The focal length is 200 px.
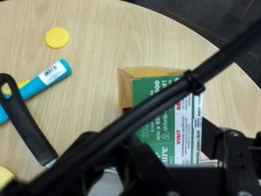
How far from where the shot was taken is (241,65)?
1.185 m

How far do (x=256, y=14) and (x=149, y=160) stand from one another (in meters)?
1.461

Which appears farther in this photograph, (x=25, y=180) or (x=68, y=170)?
(x=25, y=180)

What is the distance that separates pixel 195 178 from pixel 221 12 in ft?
4.505

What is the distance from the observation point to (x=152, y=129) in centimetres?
14.2

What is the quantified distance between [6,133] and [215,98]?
0.374 metres

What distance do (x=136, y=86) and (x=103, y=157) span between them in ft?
0.174

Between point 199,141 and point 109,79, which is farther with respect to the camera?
point 109,79

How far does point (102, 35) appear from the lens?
0.396 metres

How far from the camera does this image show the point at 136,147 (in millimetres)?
101

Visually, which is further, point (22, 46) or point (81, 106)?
point (22, 46)

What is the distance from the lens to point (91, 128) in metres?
0.349

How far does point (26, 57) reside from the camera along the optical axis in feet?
1.263

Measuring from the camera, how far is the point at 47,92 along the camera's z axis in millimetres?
366

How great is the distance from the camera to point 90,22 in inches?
15.90

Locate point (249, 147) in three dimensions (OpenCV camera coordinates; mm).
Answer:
(68, 28, 116)

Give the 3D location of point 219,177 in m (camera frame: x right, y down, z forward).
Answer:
(0.039, 0.035, 0.090)

